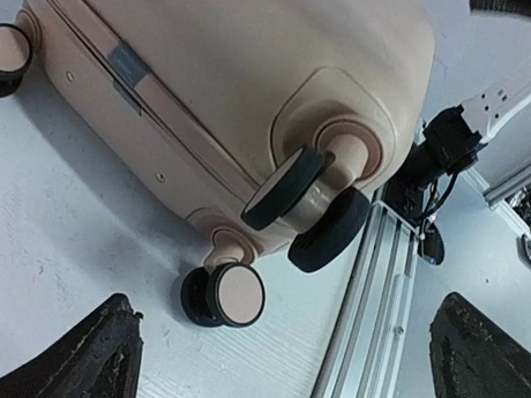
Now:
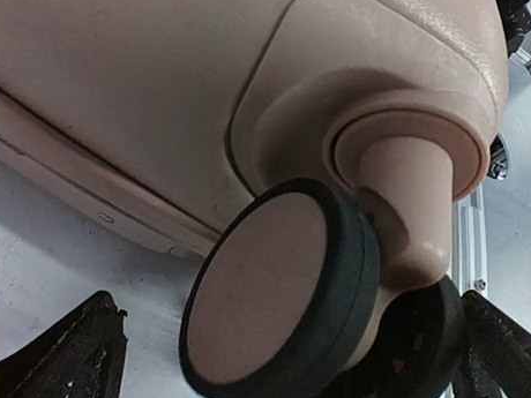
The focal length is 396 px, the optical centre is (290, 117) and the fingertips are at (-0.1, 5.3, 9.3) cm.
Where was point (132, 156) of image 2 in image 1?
[217, 122]
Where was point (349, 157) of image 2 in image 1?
[322, 139]
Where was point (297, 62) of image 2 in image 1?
[313, 93]
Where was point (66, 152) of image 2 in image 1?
[182, 116]
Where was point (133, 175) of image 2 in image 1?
[211, 134]
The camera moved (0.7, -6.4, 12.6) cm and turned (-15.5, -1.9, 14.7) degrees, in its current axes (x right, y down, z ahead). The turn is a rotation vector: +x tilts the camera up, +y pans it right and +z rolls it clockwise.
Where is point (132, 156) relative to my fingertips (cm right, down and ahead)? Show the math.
In image 1: (217, 122)
Lens distortion: small
With the camera's turn undone = (217, 122) rotated by (15.5, 1.9, -14.7) degrees = (218, 32)
Parallax in y = 32 - 156 = -124 px
Pixels from centre = 32 - 117 = -85 px
Depth = (focal length * move down - pixels from centre * move ahead) / parallax = (396 * (-6.4) - (-85) * 12.6) / (-124) = (-2534.4 - (-1071)) / (-124) = -1463.4 / (-124) = 11.8 cm
Right of the camera: about -5.0 cm
Down from the camera: about 1.2 cm
Offset = (right, down, depth) - fingertips = (-5.0, 1.2, 11.8) - (-0.1, 5.3, 9.3) = (-4.9, -4.1, 2.5) cm
Between the fingers? no
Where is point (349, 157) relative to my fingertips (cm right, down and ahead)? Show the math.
In image 1: (322, 139)
Lens distortion: small
With the camera's turn undone = (322, 139) rotated by (15.5, 1.9, -14.7) degrees = (327, 21)
Parallax in y = 21 - 157 = -136 px
Pixels from centre = 21 - 117 = -96 px
Depth = (focal length * move down - pixels from centre * move ahead) / parallax = (396 * (-6.4) - (-96) * 12.6) / (-136) = (-2534.4 - (-1209.6)) / (-136) = -1324.8 / (-136) = 9.7 cm
Right of the camera = (x - centre x) * depth / focal length = (349 - 290) * 9.7 / 396 = 1.4 cm
Down from the camera = (y - centre y) * depth / focal length = (157 - 117) * 9.7 / 396 = 1.0 cm
Offset = (right, down, depth) - fingertips = (1.4, 1.0, 9.7) - (-0.1, 5.3, 9.3) = (1.5, -4.3, 0.4) cm
Between the fingers? no
